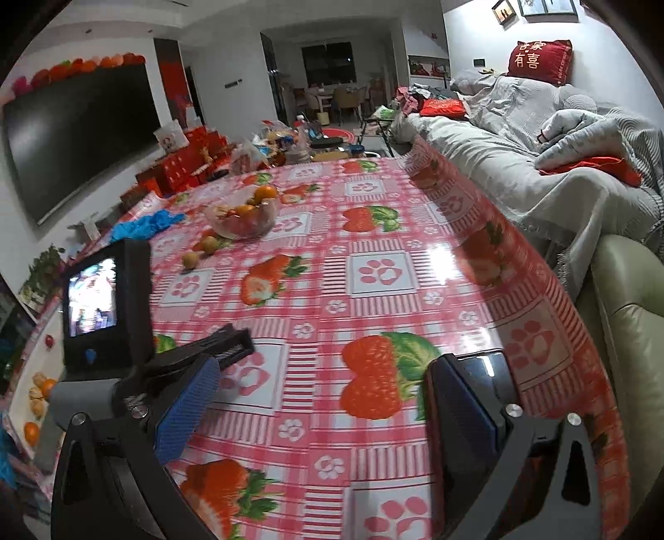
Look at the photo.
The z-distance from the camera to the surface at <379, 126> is 195.5 centimeters.
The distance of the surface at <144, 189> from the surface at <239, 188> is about 154.8 centimeters.
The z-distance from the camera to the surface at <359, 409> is 17.3 centimeters.
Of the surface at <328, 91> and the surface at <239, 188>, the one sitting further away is the surface at <328, 91>.
